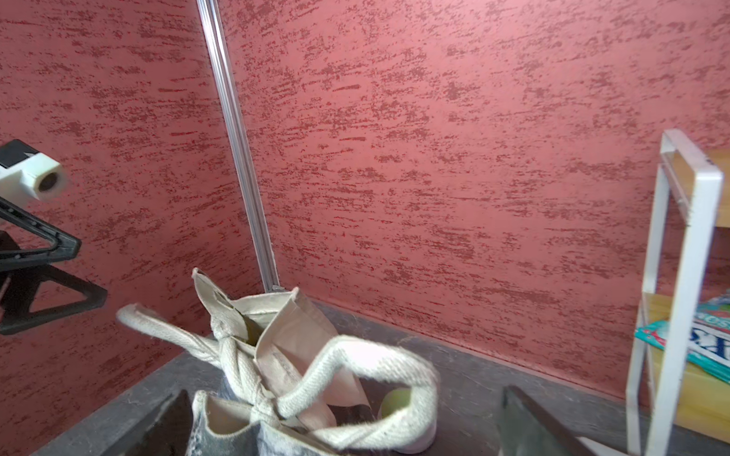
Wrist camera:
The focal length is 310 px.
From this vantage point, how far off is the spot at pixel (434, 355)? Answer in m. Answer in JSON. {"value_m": 0.603}
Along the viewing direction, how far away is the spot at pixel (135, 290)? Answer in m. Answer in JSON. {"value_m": 0.632}
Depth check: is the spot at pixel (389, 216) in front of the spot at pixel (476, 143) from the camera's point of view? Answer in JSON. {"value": false}
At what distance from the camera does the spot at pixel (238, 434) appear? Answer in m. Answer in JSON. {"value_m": 0.186}
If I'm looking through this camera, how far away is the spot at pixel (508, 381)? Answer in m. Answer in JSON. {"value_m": 0.537}
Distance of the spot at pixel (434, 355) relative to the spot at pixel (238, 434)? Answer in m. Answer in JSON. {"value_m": 0.478}
